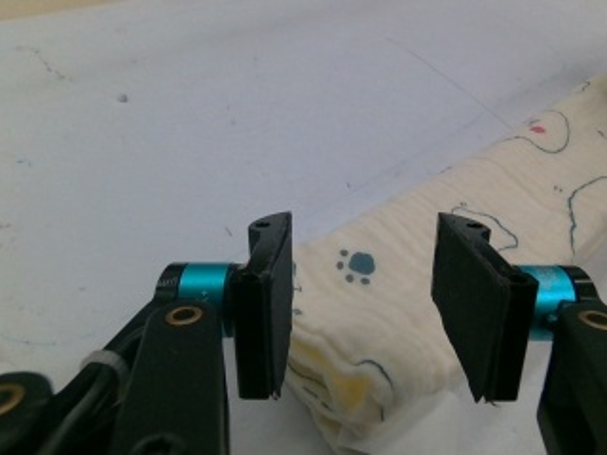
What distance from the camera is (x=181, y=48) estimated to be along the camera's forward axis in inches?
10.18

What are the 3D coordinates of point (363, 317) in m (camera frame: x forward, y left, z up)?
(0.132, -0.019, -0.029)

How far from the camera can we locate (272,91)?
0.807 feet

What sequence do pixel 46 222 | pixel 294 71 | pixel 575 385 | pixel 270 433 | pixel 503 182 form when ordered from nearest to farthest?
1. pixel 575 385
2. pixel 270 433
3. pixel 46 222
4. pixel 503 182
5. pixel 294 71

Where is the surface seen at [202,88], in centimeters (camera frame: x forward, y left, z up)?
(23.9, 5.8, 8.0)

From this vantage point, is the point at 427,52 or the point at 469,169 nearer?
the point at 469,169

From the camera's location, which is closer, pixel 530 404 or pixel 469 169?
pixel 530 404

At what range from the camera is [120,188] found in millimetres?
189

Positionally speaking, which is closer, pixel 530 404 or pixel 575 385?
pixel 575 385

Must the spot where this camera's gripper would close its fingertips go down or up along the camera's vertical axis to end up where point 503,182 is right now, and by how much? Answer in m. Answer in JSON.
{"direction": "up", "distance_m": 0.029}

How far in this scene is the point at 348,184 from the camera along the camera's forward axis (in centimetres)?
21.0

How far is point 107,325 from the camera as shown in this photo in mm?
152

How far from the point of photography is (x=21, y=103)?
8.35 inches

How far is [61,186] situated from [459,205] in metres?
0.18

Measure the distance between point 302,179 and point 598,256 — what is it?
0.16 m

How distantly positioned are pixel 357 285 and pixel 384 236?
0.092 ft

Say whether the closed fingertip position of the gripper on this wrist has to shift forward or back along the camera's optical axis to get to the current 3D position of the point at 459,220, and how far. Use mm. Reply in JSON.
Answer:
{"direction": "back", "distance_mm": 19}

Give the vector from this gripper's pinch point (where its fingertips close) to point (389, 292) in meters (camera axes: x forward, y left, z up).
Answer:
(0.032, -0.015, -0.016)

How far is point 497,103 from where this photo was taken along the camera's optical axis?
0.904 ft

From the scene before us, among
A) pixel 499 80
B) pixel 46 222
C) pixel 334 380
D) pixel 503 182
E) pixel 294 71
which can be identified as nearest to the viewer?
pixel 334 380

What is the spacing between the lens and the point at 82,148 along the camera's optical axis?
0.20 m

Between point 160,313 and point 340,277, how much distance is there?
8.9 cm

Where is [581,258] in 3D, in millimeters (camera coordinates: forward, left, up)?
(175, -123, -14)

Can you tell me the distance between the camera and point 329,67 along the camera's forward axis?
270mm

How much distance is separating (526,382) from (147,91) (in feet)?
0.76

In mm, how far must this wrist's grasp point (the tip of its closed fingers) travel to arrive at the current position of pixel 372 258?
46

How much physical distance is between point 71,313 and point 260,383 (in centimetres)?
10.8
